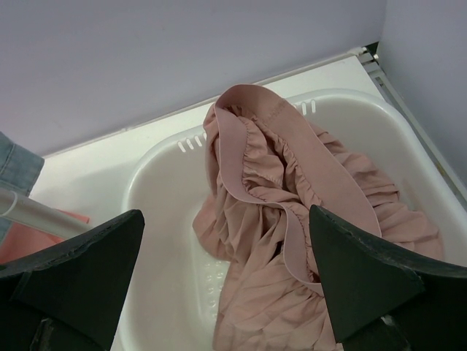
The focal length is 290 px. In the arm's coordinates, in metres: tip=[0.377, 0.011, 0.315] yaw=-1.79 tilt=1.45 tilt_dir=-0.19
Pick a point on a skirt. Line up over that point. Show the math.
Skirt: at (292, 219)
Where the gripper would land: (272, 286)
Error right in the image: about 0.029 m
Error up in the image: about 0.049 m
Image right, in the arm's axes = (cos(yaw), sin(yaw)) = (cos(-1.79), sin(-1.79)) = (-0.217, -0.976)
Image up, in the arm's axes = (-sin(yaw), cos(yaw)) = (0.976, -0.217)
Move = error right * image right + error up * image up = 0.029 * (-0.217, -0.976) + 0.049 * (0.976, -0.217) = (0.042, -0.039) m
New position = tip + move = (0.377, 0.011) + (0.042, -0.039) = (0.419, -0.028) m
Distance to move = sqrt(0.042^2 + (-0.039)^2) = 0.057 m
Already lined up (within 0.02 m)? 0.057 >= 0.02, so no
